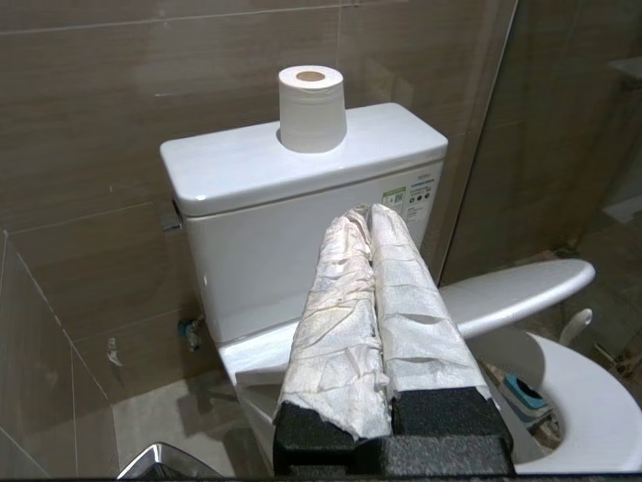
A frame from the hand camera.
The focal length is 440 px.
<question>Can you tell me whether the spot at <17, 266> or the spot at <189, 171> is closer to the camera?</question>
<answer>The spot at <189, 171>.</answer>
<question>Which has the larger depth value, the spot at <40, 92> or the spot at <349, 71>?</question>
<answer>The spot at <349, 71>.</answer>
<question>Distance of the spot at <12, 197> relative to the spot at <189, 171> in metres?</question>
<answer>0.323 m.</answer>
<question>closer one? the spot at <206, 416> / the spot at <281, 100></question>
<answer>The spot at <281, 100>.</answer>
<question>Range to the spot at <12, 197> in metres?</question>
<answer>0.676 m.</answer>
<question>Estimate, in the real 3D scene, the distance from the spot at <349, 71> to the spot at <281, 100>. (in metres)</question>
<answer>0.250 m.</answer>
